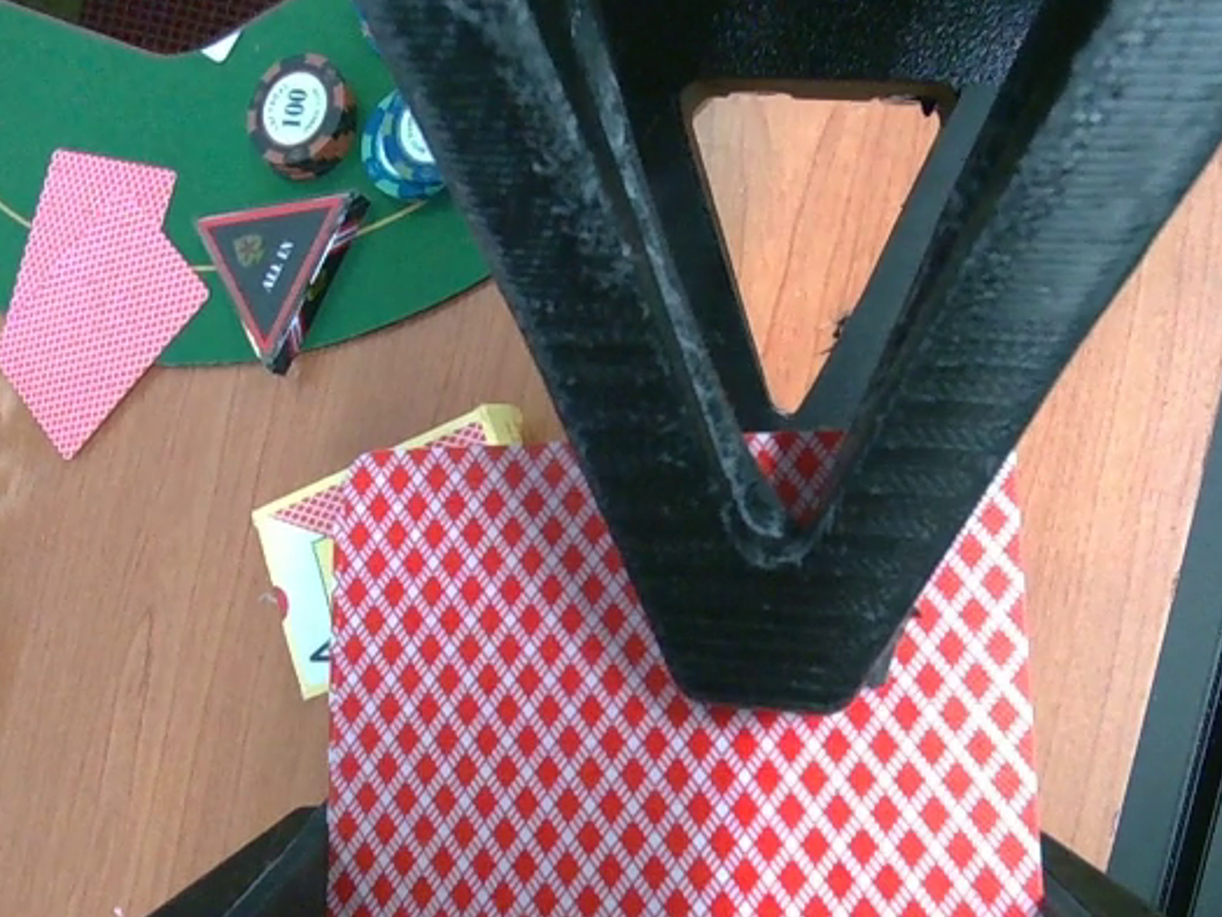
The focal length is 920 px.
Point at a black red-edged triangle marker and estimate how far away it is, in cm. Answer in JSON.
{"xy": [278, 253], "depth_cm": 31.2}
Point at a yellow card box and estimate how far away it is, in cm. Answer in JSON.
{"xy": [295, 528], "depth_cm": 29.2}
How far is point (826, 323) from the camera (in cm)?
27.0
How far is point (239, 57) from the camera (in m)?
0.336
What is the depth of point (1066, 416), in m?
0.250
